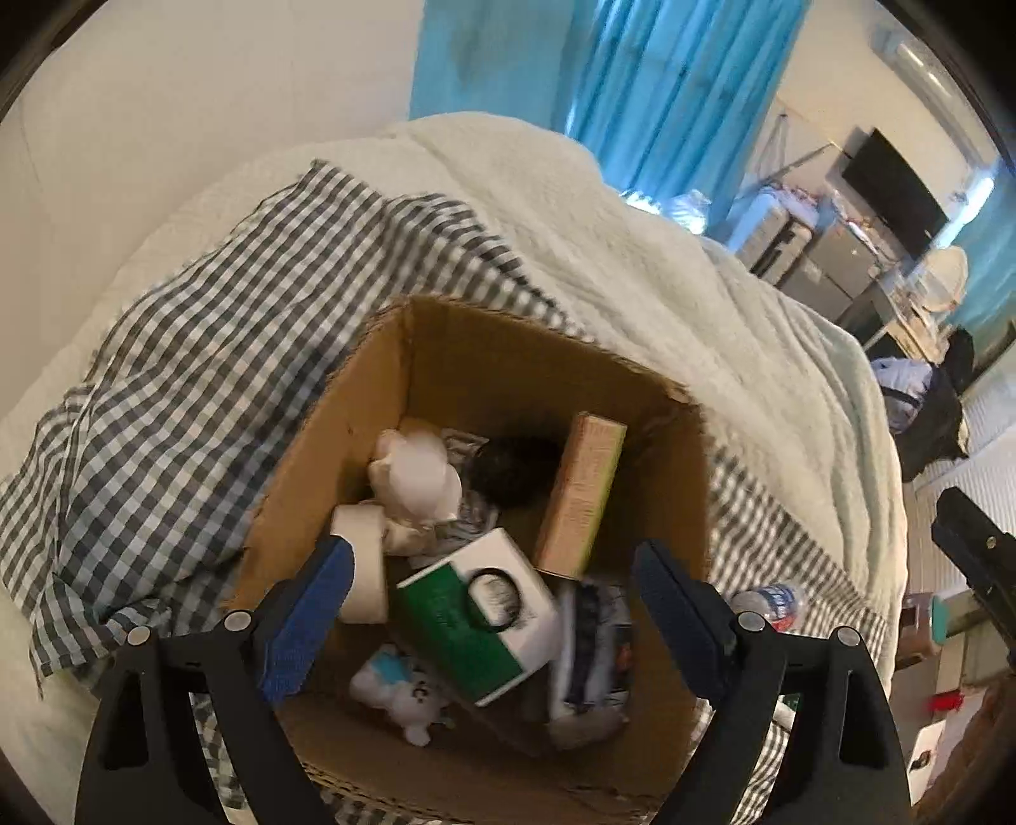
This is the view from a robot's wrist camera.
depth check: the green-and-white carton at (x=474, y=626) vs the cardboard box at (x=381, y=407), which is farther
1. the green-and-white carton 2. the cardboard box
2
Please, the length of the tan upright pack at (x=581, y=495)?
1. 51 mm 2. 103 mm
2
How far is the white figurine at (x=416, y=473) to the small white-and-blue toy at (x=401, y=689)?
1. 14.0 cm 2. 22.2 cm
1
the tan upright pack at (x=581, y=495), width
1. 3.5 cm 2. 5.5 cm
1
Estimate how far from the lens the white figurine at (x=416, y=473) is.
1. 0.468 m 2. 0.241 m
2
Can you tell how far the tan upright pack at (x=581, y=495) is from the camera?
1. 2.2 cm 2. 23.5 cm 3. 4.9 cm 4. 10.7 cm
2
